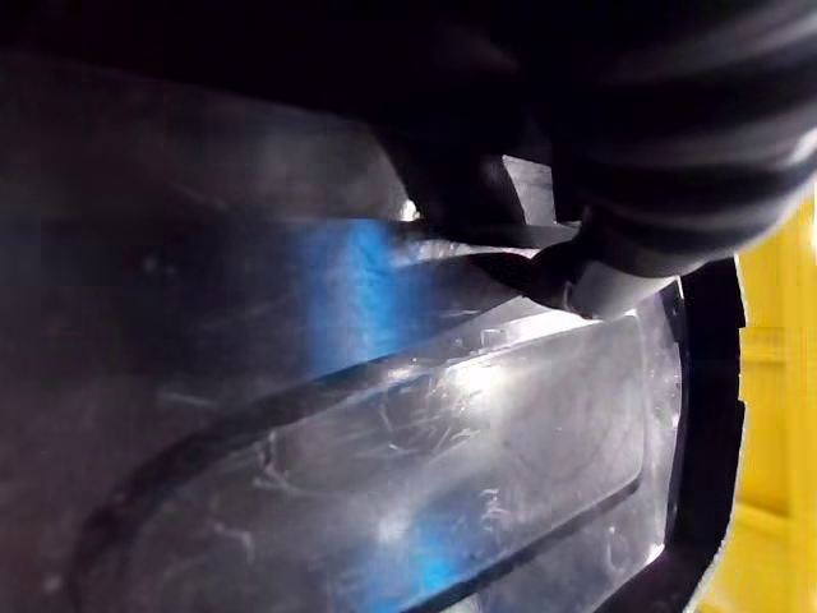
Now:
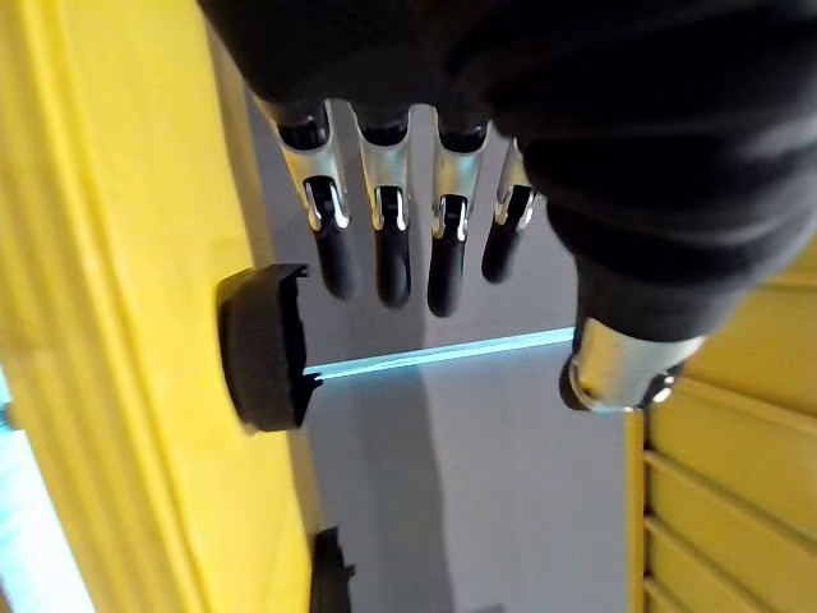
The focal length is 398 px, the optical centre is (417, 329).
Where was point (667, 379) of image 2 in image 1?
on the gripper
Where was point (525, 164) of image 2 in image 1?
on the gripper
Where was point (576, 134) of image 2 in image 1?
on the gripper
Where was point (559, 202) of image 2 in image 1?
on the gripper
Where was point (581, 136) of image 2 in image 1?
on the gripper
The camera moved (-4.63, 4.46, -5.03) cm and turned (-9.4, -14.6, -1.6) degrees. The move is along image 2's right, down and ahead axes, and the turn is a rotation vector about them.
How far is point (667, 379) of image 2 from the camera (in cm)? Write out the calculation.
In image 1: it moves with the camera, so can't triangulate
Estimated depth: about 8.6 cm
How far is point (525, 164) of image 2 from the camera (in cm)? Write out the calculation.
In image 1: it moves with the camera, so can't triangulate
Estimated depth: about 6.3 cm
